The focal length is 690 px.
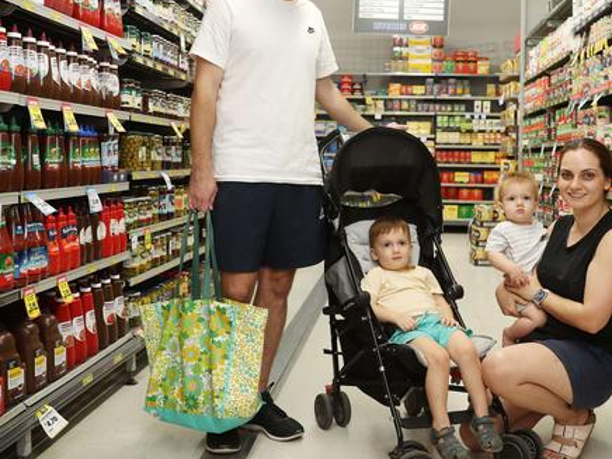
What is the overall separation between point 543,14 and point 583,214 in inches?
244

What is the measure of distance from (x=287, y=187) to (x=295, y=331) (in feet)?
6.69

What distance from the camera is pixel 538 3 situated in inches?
314

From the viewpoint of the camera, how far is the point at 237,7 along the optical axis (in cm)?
253

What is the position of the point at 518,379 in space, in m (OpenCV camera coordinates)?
(0.75, 0.53, 2.44)

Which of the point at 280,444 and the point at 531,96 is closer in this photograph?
the point at 280,444

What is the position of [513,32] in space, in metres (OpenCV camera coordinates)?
(3.83, -3.63, 12.47)

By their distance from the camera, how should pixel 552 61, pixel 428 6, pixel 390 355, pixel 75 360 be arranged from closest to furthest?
pixel 390 355 → pixel 75 360 → pixel 552 61 → pixel 428 6

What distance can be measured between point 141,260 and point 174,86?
137 centimetres

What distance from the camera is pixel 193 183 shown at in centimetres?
248

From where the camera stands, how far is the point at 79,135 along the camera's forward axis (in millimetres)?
3058

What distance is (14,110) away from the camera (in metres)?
2.90

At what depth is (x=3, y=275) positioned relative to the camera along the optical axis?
8.13ft

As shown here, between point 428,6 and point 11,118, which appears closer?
point 11,118

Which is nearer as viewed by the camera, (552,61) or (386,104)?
(552,61)

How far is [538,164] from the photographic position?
7269 millimetres

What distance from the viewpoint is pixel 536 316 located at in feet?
8.31

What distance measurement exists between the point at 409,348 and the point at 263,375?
2.34 ft

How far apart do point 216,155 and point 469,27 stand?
1112 cm

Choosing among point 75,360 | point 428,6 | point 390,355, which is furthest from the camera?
point 428,6

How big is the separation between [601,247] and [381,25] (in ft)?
27.3

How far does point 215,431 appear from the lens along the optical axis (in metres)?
2.43

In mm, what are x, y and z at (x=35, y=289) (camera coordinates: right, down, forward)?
(-1019, 226, 2631)
